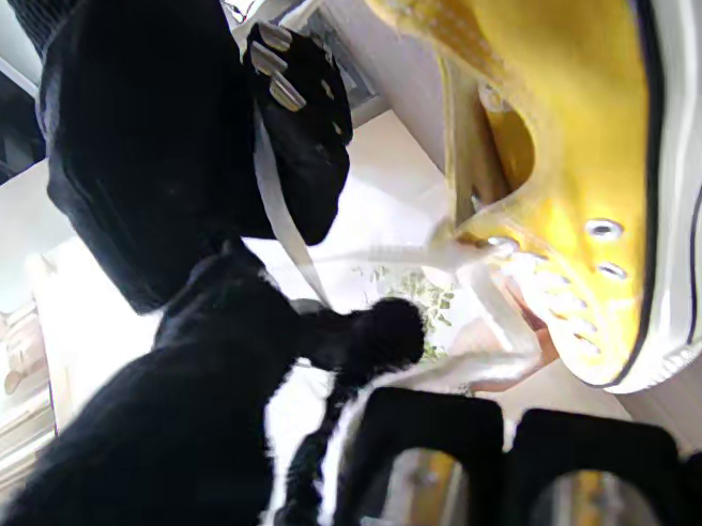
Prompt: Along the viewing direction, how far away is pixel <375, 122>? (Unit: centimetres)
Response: 74.9 cm.

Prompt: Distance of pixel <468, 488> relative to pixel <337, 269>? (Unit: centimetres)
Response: 57.7 cm.

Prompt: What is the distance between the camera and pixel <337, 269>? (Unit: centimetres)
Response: 66.3 cm.

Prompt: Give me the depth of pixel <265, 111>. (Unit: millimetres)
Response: 197 mm.

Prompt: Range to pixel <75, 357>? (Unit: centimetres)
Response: 75.7 cm.

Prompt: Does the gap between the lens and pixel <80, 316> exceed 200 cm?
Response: No.

